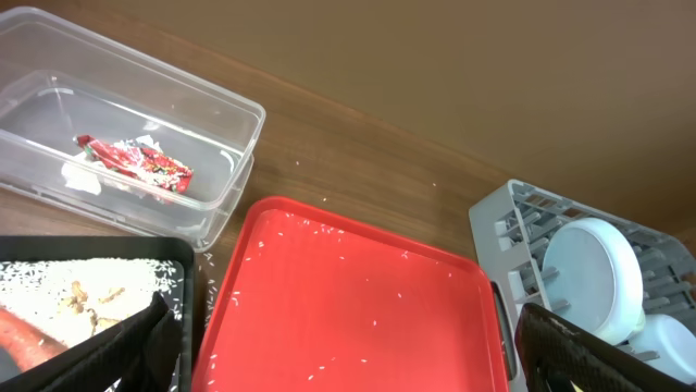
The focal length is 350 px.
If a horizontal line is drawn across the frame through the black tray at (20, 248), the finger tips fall below it.
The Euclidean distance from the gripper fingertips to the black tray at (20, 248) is 41.1 cm.
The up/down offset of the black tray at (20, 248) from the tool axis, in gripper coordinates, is 12.7 cm down.
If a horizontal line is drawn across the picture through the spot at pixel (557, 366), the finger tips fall above it.
